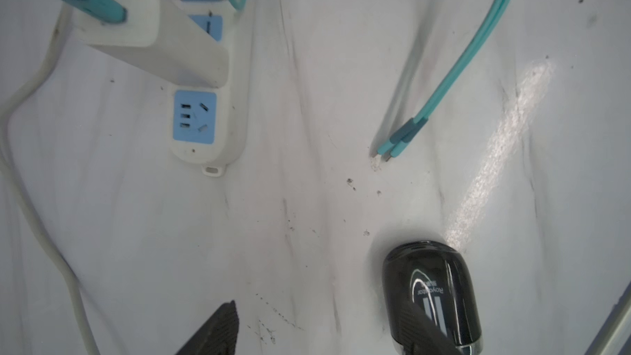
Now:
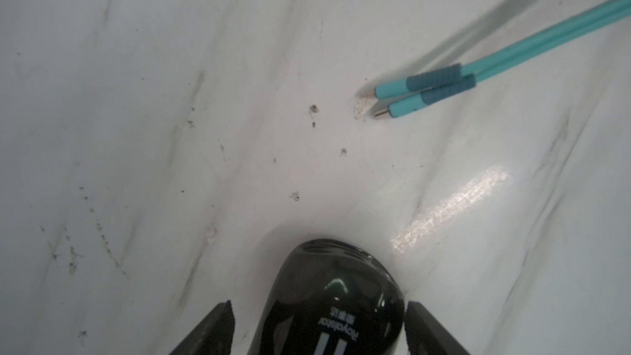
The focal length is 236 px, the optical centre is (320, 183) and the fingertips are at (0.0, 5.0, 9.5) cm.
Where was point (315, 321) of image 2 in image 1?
[416, 294]
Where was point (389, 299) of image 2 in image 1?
[451, 261]
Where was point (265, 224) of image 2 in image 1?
[359, 258]
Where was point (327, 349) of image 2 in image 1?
[432, 305]
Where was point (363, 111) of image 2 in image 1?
[376, 164]
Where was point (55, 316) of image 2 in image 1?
out of view
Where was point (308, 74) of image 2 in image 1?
[336, 165]
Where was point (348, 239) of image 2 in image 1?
[410, 239]
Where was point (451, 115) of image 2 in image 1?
[428, 134]
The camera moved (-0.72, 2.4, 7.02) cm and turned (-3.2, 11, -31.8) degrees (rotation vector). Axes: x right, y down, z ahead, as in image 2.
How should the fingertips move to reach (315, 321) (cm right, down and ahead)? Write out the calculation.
Match in image 1: (416, 294)
Lens distortion: small
Corrected for the turn = (416, 294) rotated by (3.2, -11, 31.8) degrees = (303, 295)
Disparity in y = 295 - 321 = -26 px
Pixels from centre = 295 - 183 = 112 px
Depth = (focal length * move down - pixels from centre * move ahead) / disparity = (236 * 2.4 - 112 * 7.02) / (-26) = (566.4 - 786.24) / (-26) = -219.84 / (-26) = 8.5 cm
Right of the camera ~ -0.2 cm
Down from the camera ~ 4.6 cm
From the fingertips = (right, down, depth) - fingertips = (-0.2, 4.6, 8.5) - (0.0, 5.0, 9.5) = (-0.2, -0.4, -1.0) cm
Between the fingers? yes
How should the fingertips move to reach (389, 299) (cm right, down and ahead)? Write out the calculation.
Match in image 1: (451, 261)
Lens distortion: small, but non-square pixels can throw off triangulation
Estimated depth ~ 9.2 cm
Right of the camera ~ 2.7 cm
Down from the camera ~ 4.3 cm
From the fingertips = (right, down, depth) - fingertips = (2.7, 4.3, 9.2) - (0.0, 5.0, 9.5) = (2.7, -0.7, -0.3) cm
Between the fingers? maybe
